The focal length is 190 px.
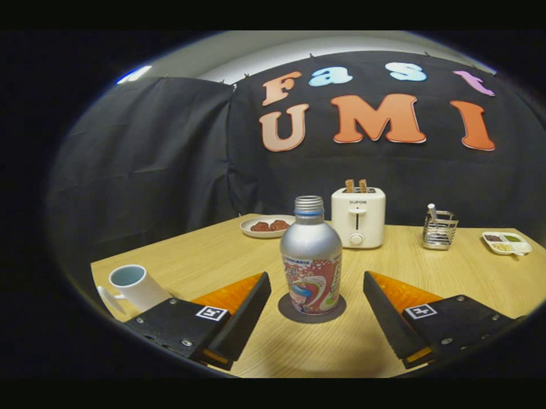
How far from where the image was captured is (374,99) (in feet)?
1.755

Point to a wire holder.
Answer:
[439,228]

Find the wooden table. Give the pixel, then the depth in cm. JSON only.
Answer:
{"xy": [454, 272], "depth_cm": 20.1}

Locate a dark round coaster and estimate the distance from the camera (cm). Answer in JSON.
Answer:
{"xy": [309, 317], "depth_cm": 20.2}

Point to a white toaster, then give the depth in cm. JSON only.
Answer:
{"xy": [358, 216], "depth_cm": 39.1}

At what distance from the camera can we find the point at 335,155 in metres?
0.703

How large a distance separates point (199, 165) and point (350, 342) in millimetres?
1009

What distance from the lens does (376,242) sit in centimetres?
38.6

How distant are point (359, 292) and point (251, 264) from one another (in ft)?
0.764

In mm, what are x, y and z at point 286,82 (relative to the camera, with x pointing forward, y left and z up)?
(753, -28, 716)

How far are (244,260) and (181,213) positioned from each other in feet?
2.053

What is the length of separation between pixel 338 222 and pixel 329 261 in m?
0.254

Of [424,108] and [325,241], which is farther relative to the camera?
[424,108]

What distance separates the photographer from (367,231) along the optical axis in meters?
0.390

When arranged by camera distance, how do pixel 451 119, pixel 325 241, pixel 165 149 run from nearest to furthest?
pixel 325 241 < pixel 451 119 < pixel 165 149

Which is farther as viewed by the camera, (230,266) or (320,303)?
(230,266)

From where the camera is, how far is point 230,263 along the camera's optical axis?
39.5 cm

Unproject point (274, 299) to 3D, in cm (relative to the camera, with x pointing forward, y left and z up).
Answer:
(25.6, 0.5, -16.9)

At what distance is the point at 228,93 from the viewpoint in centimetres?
96.2

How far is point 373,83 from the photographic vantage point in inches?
20.10

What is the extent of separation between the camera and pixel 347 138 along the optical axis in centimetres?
65.2

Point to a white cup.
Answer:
(136,287)

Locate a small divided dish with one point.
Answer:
(507, 242)
